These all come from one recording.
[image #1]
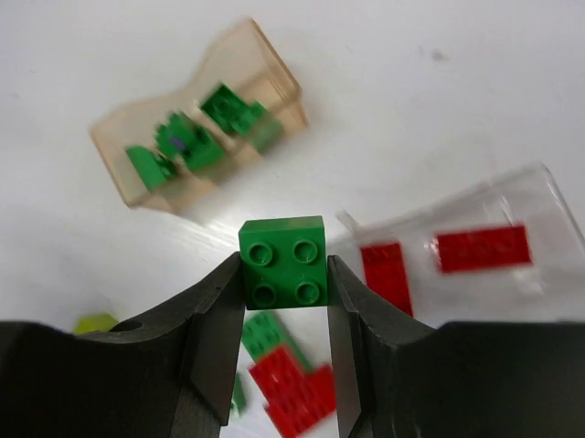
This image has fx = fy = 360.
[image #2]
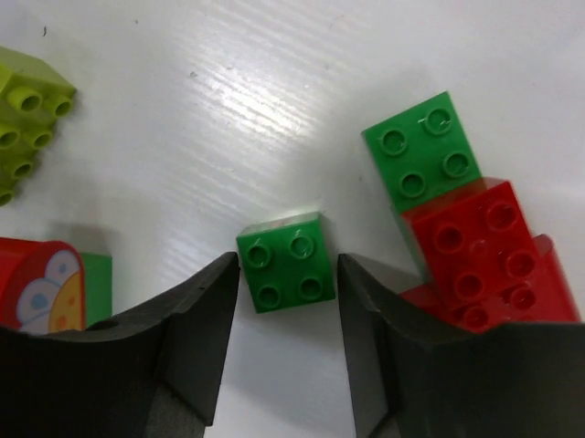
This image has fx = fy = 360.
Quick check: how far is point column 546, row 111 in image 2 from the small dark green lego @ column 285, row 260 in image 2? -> ~11 cm
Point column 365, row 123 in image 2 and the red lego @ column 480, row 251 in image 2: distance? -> ~6 cm
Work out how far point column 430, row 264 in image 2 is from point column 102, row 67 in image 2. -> ~15 cm
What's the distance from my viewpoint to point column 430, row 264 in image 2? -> ~11 cm
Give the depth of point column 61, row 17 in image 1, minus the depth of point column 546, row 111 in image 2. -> 25 cm
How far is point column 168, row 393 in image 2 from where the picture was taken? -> ~7 cm
